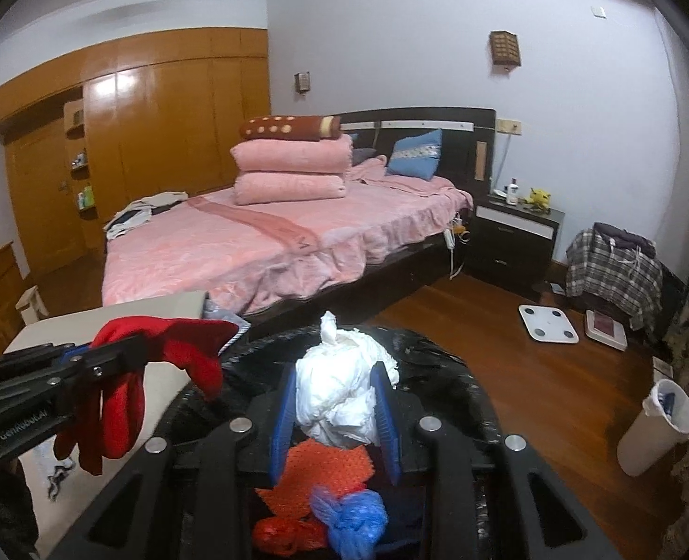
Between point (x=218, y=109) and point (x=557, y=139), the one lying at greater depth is point (x=218, y=109).
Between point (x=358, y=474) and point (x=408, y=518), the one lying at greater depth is point (x=358, y=474).
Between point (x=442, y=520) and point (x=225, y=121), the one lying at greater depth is point (x=225, y=121).
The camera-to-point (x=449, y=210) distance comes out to 1.51 metres.
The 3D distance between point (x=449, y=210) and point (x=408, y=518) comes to 1.52 metres.
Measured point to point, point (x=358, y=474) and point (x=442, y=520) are 0.33 metres apart.
